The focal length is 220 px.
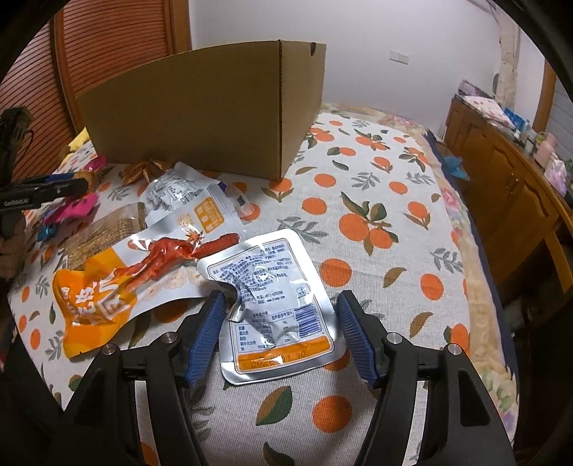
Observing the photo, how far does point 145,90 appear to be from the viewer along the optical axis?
0.141 m

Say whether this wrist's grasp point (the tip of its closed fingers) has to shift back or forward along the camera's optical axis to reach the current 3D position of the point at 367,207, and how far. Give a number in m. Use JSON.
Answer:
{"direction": "forward", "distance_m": 0.046}

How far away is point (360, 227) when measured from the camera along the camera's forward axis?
0.528ft

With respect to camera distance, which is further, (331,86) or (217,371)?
(331,86)

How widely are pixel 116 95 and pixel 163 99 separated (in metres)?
0.075

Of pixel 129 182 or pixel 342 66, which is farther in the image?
pixel 342 66

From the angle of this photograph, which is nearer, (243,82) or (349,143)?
(243,82)

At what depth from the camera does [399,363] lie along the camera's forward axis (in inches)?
2.34

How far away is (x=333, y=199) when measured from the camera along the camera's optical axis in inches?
7.14

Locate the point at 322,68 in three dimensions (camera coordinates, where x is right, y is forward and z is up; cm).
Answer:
(6.2, 25.2, 25.1)

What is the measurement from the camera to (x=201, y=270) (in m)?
0.118

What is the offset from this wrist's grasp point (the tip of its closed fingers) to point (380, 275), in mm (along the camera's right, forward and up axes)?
(65, 5, 12)

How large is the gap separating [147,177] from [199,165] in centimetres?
5.8

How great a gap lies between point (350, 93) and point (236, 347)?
7.078ft

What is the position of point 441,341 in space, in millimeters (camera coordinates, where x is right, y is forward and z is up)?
(102, 101, -66)

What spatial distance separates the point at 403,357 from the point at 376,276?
76mm

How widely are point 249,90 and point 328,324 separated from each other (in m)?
0.161

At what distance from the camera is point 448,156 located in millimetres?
1231

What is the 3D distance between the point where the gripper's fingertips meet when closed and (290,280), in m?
0.015

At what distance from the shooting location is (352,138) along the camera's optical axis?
26.0cm

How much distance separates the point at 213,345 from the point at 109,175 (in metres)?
0.276

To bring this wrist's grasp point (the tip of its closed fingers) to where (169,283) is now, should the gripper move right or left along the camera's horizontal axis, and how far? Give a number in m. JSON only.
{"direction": "left", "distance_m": 0.067}

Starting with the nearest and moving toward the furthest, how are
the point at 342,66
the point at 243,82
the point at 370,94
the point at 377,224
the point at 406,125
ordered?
1. the point at 243,82
2. the point at 377,224
3. the point at 406,125
4. the point at 342,66
5. the point at 370,94

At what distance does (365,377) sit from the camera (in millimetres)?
66

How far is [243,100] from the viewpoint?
13.9cm

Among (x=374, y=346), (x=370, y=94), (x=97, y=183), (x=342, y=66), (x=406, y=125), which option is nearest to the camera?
(x=374, y=346)

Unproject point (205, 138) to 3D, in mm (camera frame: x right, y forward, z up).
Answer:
(-68, 177, 89)
